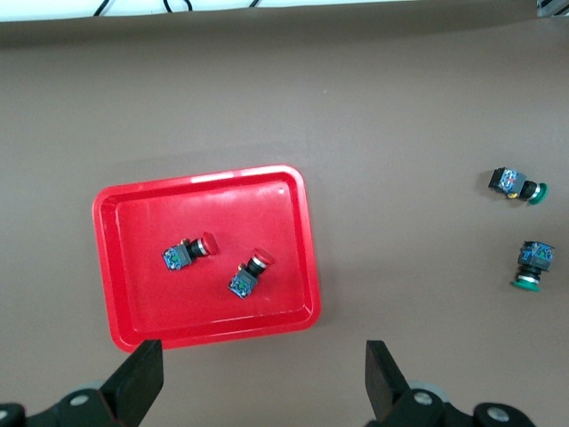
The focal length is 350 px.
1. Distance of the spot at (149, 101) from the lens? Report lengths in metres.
I'd estimate 0.561 m.
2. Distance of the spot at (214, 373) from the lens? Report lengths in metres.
I'd estimate 0.572 m.
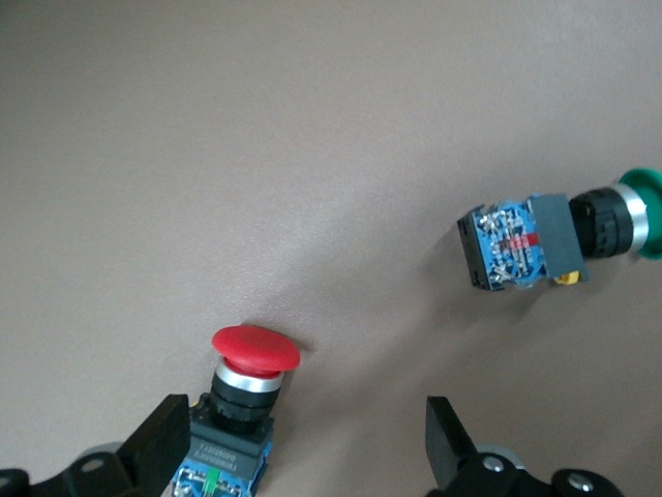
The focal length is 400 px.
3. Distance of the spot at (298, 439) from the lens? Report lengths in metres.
I'd estimate 0.193 m.
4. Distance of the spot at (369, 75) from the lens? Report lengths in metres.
I'd estimate 0.197 m.
